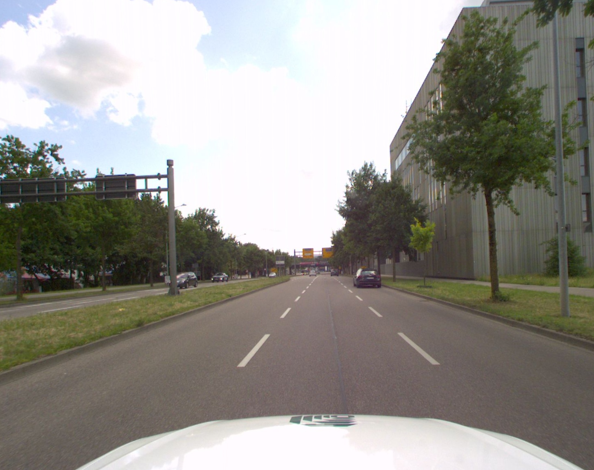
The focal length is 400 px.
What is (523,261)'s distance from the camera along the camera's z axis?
32.8 metres

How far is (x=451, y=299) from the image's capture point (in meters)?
15.1

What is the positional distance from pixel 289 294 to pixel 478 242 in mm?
18752

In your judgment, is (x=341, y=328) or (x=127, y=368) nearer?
(x=127, y=368)

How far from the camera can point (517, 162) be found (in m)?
11.8

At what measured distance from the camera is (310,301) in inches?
686

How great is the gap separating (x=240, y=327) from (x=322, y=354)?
3.76m

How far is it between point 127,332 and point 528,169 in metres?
11.5

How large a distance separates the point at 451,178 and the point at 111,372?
14.0 m

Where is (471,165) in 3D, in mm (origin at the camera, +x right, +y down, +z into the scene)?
(5582, -2161, 12522)

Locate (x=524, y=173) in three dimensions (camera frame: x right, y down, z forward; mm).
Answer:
(6719, -1778, 11482)

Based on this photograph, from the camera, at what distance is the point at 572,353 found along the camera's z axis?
619 centimetres

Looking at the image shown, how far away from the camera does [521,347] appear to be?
267 inches

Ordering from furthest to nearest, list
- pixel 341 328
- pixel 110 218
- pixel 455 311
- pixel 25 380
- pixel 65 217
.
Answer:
pixel 110 218 > pixel 65 217 > pixel 455 311 > pixel 341 328 > pixel 25 380

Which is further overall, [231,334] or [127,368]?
[231,334]

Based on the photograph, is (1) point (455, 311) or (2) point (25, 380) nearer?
(2) point (25, 380)

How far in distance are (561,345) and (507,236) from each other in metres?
29.4

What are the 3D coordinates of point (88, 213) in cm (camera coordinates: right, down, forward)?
(-1768, -173, 3508)

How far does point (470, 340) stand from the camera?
25.1ft

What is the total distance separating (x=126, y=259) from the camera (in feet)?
184

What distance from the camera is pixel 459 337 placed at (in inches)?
311

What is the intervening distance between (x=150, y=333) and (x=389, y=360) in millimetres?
5919

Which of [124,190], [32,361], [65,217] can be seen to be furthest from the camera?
[65,217]
